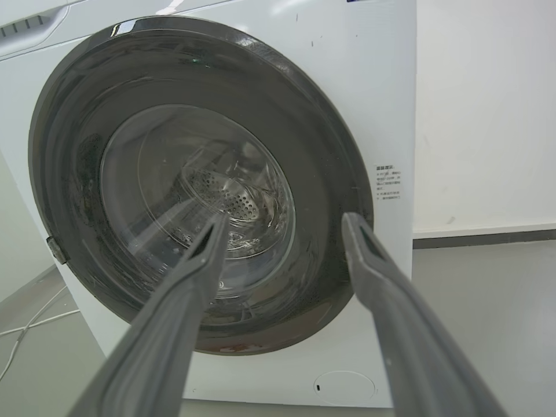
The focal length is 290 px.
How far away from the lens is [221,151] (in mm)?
426

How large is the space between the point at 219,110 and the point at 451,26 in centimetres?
76.7

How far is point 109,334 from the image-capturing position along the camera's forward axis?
59.9 centimetres

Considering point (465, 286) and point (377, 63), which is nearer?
point (377, 63)

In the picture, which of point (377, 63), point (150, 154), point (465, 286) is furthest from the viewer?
point (465, 286)

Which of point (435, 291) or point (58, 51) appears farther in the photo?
point (435, 291)

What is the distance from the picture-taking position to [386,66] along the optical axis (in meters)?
0.312

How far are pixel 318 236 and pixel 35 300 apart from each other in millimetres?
1408

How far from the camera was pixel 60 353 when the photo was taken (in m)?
0.893

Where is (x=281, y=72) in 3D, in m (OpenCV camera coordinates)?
(0.003, -0.144, 0.300)

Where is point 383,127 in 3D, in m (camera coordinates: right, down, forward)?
(0.125, -0.097, 0.338)

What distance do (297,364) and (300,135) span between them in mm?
441

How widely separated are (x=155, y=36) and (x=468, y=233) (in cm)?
107.8

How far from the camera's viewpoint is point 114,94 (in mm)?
365

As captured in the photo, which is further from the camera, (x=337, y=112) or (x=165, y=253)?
(x=165, y=253)

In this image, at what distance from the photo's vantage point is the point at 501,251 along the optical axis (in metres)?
0.955

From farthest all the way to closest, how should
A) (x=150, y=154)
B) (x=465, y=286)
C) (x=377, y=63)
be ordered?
(x=465, y=286) → (x=150, y=154) → (x=377, y=63)

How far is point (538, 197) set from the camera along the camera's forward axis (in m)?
0.889

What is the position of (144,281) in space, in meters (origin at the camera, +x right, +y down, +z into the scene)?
(-0.233, 0.127, 0.500)

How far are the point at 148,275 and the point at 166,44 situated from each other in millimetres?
369

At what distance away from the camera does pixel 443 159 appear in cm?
89.4

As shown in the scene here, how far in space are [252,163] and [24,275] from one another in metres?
1.376

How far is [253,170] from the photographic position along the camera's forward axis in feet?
1.394
